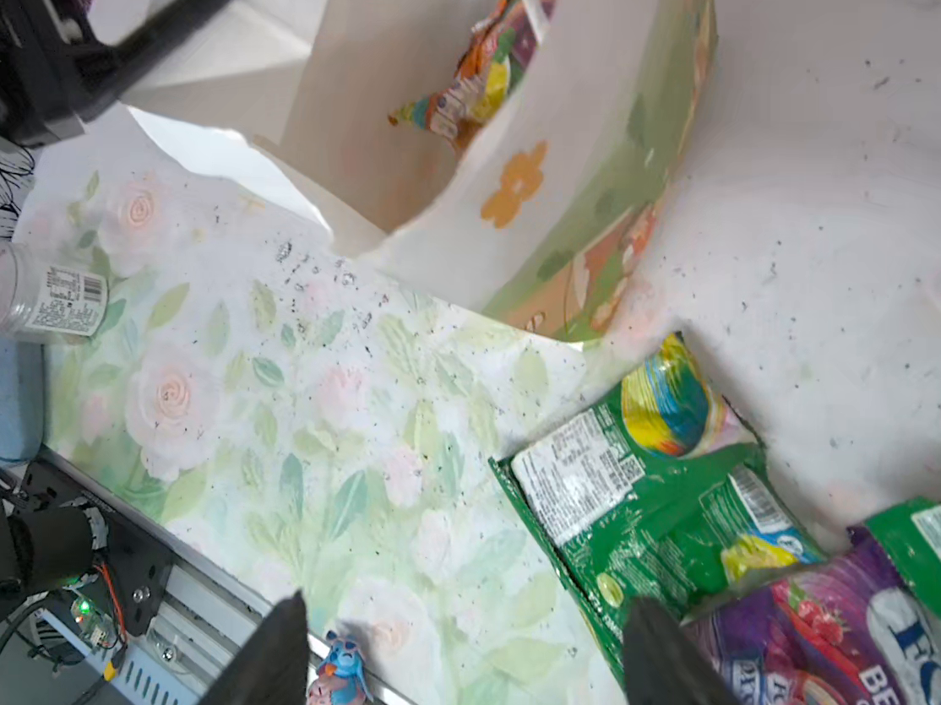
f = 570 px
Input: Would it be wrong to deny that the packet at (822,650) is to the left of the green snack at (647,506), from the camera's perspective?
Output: no
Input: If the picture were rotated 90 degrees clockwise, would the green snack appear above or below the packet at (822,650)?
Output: above
